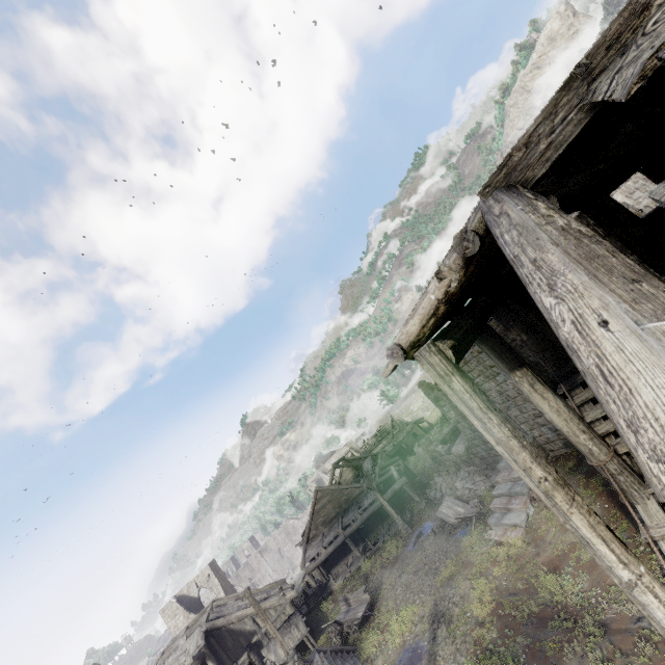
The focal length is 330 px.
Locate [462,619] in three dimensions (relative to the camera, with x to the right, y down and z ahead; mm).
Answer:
(5313, 11705, 13547)

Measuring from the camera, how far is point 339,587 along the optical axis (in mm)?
26859

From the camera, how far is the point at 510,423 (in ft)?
14.9

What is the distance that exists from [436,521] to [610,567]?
72.0 ft

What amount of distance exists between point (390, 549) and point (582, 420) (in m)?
23.4

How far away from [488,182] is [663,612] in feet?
17.6

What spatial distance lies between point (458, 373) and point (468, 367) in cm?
1541

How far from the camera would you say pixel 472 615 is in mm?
13273

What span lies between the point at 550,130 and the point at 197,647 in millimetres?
29495

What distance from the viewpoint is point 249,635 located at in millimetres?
23188

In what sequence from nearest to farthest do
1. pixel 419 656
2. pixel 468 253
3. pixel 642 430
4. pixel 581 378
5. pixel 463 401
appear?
pixel 642 430
pixel 468 253
pixel 463 401
pixel 581 378
pixel 419 656

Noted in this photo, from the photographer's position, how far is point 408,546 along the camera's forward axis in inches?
917

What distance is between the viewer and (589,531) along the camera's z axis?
4.14 metres

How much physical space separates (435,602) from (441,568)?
216 centimetres

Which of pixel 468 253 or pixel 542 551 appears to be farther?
pixel 542 551

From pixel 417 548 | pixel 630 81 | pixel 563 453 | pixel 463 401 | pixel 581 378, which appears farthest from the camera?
pixel 417 548

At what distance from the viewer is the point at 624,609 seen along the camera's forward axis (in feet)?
31.9

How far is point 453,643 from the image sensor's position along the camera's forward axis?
1310 cm

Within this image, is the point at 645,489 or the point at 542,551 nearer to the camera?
the point at 645,489

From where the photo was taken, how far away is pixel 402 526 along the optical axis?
2511 centimetres

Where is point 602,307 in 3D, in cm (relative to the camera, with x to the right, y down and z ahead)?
(135, -13, 167)

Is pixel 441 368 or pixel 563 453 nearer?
pixel 441 368

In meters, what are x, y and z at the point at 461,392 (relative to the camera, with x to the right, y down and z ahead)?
(1.81, 0.84, 4.65)
